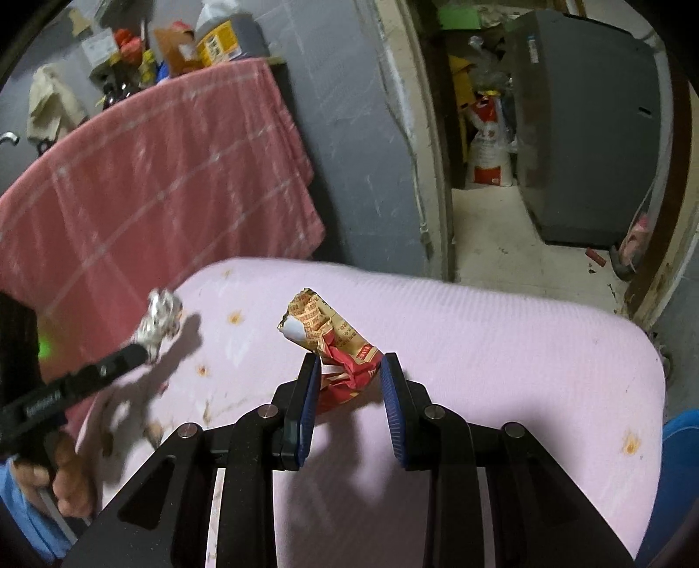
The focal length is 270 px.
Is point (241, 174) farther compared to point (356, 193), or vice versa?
point (356, 193)

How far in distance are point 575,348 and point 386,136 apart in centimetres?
48.8

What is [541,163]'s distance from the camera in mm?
673

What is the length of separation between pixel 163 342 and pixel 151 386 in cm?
4.5

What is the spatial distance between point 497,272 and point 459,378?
2.688 feet

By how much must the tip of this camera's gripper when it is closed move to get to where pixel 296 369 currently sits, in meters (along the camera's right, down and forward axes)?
(-0.033, 0.012, 0.032)

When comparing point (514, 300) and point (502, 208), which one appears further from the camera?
point (502, 208)

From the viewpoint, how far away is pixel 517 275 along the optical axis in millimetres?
770

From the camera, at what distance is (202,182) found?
312 mm

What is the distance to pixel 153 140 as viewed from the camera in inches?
9.03

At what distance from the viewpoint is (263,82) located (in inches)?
13.76

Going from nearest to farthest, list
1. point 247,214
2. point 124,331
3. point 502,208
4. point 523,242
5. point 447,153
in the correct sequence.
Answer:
1. point 124,331
2. point 247,214
3. point 447,153
4. point 523,242
5. point 502,208

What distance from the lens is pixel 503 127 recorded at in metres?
0.98

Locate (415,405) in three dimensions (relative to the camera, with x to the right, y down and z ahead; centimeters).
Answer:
(2.3, 3.8, 8.3)

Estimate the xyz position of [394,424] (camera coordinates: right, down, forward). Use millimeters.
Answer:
(16, 46, 83)

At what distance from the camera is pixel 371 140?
47.7 centimetres

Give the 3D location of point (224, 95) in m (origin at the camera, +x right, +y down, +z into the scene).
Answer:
(-0.186, -0.298, 0.297)

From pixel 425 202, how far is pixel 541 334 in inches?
18.74

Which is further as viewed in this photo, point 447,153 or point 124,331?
point 447,153

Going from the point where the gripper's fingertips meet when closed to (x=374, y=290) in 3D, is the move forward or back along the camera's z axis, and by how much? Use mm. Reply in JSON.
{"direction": "forward", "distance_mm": 63}

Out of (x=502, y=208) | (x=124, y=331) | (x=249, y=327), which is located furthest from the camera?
(x=502, y=208)

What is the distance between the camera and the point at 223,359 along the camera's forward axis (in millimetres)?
178

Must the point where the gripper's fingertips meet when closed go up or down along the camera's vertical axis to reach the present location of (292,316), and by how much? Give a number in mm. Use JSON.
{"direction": "up", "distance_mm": 26}

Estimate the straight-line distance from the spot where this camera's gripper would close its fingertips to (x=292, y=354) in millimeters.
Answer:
55

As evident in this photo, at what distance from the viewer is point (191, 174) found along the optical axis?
0.962ft

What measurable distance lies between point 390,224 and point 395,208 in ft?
0.15

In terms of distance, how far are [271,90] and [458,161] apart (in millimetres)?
1091
